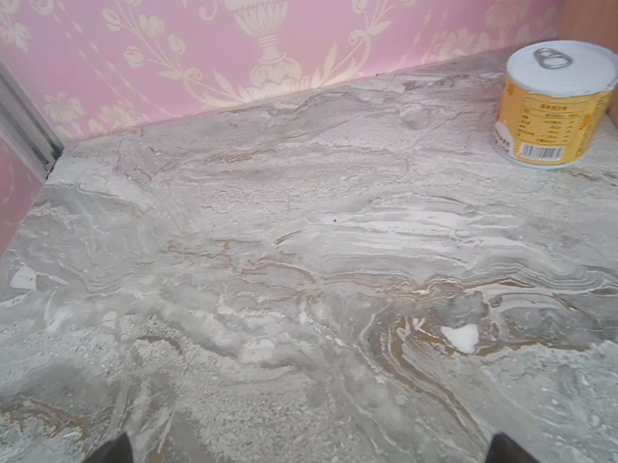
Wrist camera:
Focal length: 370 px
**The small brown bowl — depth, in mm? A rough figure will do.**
This photo doesn't show any small brown bowl.

